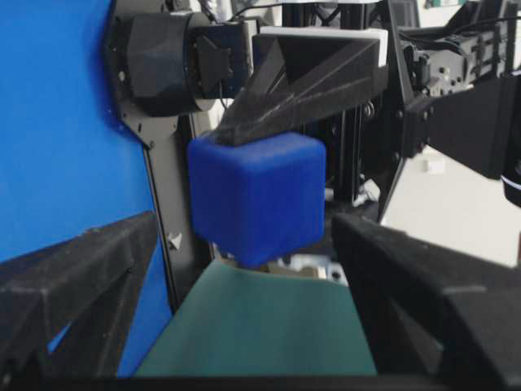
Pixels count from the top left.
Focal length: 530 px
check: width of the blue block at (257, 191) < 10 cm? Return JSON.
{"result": true}

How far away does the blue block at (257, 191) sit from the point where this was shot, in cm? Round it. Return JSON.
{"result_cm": 18}

